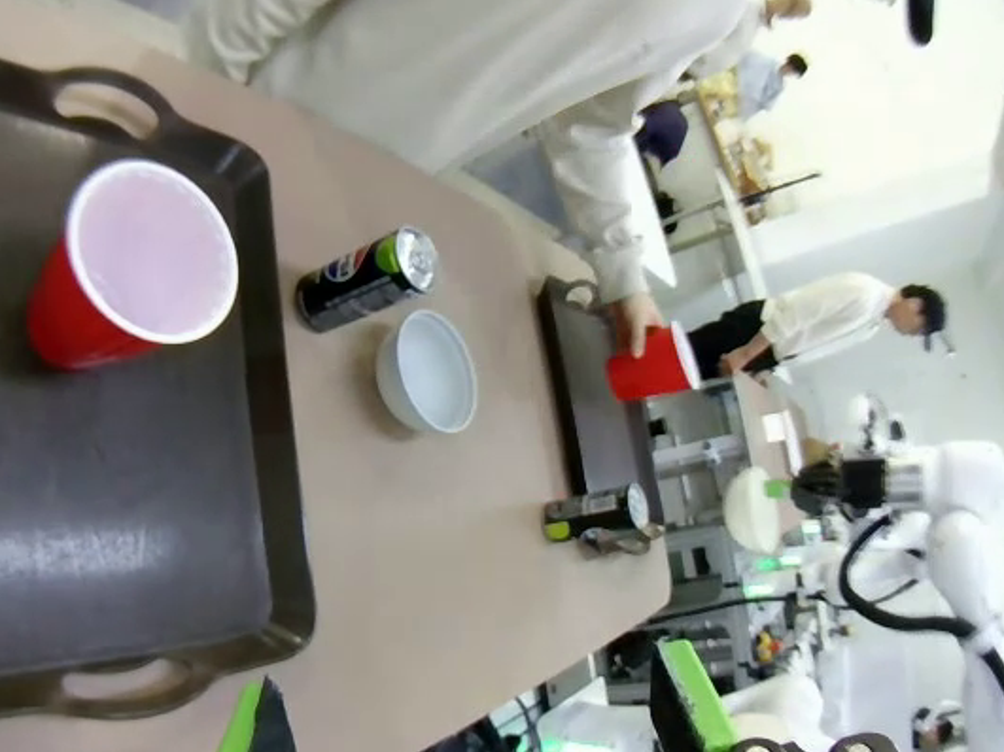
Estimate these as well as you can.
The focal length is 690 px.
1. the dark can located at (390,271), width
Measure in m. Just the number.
0.048
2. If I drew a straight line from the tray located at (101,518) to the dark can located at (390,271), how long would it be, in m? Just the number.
0.259
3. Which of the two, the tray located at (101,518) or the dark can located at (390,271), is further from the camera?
dark can
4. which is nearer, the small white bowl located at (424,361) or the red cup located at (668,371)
small white bowl
